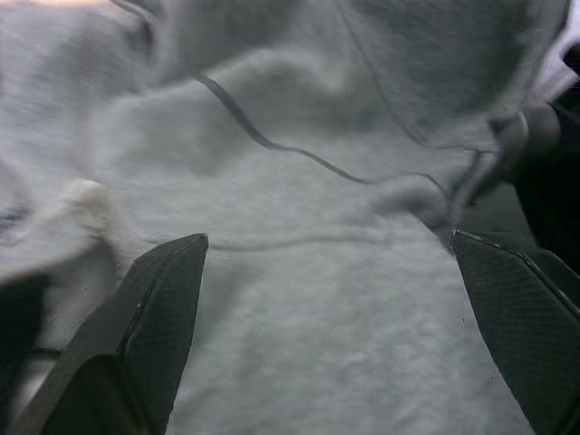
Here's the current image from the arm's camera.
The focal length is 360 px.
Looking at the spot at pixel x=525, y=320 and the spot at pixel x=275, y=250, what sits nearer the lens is the spot at pixel x=525, y=320.
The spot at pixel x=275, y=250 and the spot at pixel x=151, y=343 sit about 0.077 m from each other.
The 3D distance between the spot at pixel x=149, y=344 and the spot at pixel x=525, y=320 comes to 0.074 m.
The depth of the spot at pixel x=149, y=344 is 0.066 m.
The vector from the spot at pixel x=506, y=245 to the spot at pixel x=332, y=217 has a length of 0.075 m.
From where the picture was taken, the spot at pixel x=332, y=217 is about 0.151 m away.
